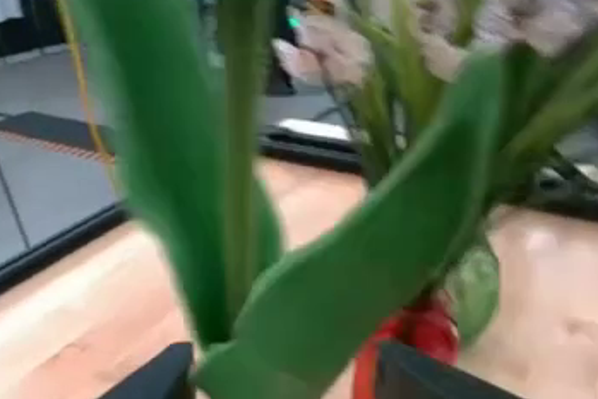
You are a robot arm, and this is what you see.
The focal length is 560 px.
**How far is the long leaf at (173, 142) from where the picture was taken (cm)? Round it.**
The depth is 9 centimetres.

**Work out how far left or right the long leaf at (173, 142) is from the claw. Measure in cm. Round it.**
My estimate is 2 centimetres to the left.

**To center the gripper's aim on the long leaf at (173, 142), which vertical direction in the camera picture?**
Up.

